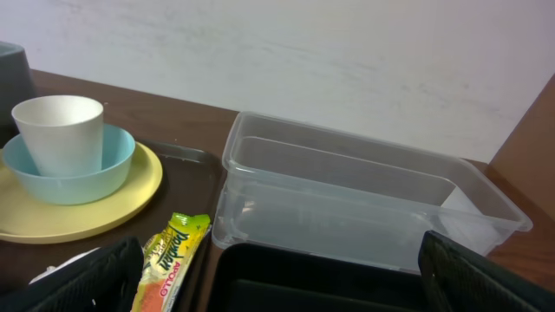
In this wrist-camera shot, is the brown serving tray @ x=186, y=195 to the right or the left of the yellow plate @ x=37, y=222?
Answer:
Right
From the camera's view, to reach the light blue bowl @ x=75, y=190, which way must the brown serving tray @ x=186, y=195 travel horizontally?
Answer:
Left
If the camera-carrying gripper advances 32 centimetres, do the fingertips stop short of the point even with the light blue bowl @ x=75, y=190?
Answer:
No
